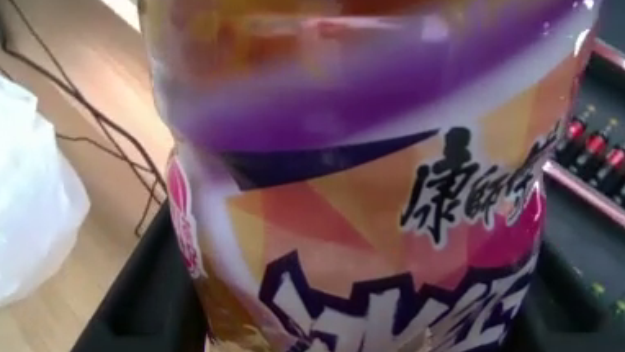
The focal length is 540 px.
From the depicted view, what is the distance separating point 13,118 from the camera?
33.5 centimetres

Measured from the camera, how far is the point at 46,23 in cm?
64.7

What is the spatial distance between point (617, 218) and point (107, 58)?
4.900ft

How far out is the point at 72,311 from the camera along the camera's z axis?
34.9cm

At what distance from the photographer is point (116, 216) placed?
0.49 m

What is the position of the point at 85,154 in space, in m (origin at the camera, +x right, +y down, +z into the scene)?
(-0.241, -0.022, 0.546)

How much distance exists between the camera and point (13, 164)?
29.6cm

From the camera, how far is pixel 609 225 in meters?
1.62

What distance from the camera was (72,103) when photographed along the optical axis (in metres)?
0.60

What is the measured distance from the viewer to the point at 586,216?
1655mm

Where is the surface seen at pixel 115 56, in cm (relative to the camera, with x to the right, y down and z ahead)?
(-24.0, -14.5, 63.1)

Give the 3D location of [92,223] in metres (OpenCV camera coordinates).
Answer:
(-0.195, 0.042, 0.453)

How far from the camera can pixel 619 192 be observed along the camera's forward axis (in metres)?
1.60
